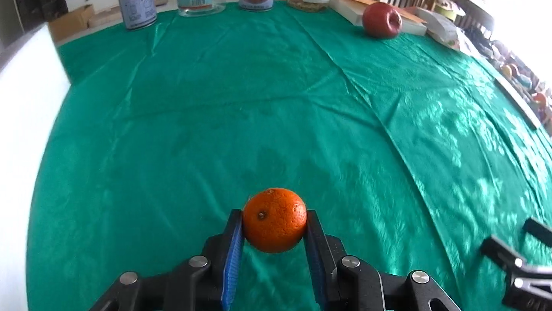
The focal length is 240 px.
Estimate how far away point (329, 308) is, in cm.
6.4
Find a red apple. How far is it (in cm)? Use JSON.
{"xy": [382, 21], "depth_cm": 30.1}
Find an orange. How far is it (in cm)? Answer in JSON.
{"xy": [274, 214], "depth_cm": 10.5}
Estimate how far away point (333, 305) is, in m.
0.064
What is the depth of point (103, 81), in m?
0.222
